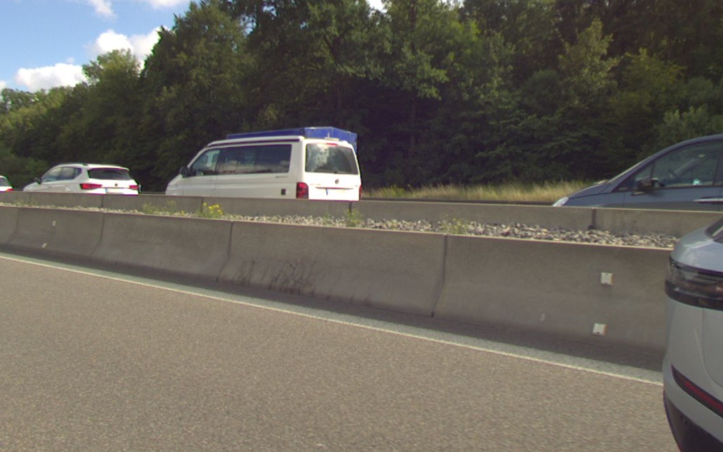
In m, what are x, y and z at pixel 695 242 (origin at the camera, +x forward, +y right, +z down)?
(2.22, 1.09, 0.05)

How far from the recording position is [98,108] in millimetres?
76424

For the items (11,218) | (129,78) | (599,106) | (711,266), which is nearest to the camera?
(711,266)

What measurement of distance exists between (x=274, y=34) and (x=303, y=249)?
44766 mm

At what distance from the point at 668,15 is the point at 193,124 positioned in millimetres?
46467

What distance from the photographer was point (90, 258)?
36.9 ft

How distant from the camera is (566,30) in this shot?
59.9 m

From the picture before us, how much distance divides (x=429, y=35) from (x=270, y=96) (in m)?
14.5

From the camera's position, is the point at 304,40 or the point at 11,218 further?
the point at 304,40

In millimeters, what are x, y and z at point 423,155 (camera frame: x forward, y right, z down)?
(3121, 288, -322)

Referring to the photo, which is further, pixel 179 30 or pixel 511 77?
pixel 179 30

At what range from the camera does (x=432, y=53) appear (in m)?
51.0

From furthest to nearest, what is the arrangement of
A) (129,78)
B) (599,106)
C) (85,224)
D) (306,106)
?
1. (129,78)
2. (306,106)
3. (599,106)
4. (85,224)

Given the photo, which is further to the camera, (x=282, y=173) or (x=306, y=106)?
(x=306, y=106)

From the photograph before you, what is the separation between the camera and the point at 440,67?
54795 millimetres

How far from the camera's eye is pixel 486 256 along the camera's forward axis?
655 centimetres

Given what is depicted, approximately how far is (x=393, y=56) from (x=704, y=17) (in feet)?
80.1

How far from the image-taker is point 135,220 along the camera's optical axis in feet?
35.2

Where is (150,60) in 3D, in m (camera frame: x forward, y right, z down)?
(76.03, -24.29, -18.55)

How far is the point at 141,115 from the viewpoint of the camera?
71993mm

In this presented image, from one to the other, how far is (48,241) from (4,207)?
316 cm

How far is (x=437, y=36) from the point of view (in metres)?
52.1

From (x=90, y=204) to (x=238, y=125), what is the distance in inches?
2157
